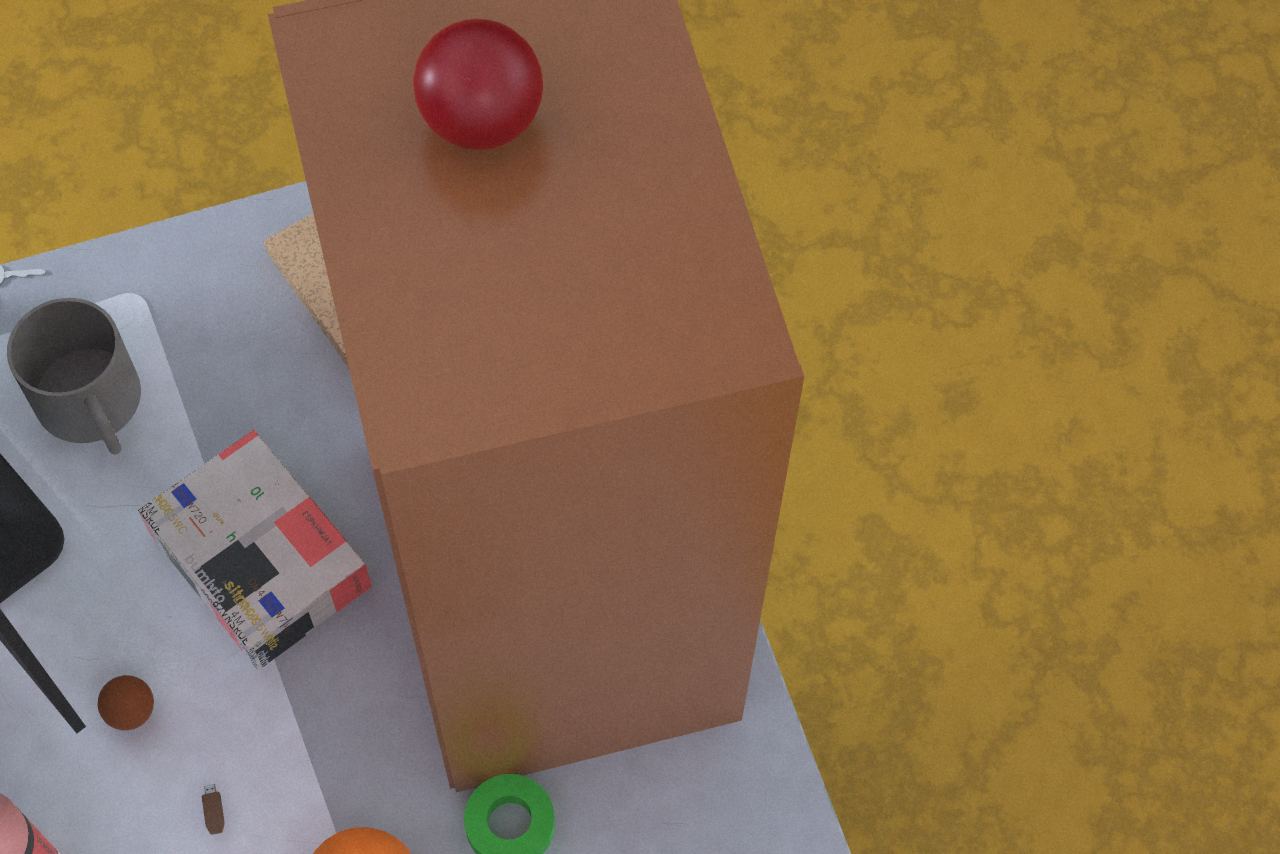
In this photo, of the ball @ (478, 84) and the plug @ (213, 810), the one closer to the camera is the ball.
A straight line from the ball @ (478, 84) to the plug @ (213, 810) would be 0.67 meters long.
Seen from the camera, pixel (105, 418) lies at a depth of 1.57 meters.
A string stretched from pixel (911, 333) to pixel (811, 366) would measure 0.12 meters.
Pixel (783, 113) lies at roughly 2.54 meters from the camera.
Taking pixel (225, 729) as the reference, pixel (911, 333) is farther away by 0.87 meters.
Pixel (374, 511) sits 1.61 meters from the camera.
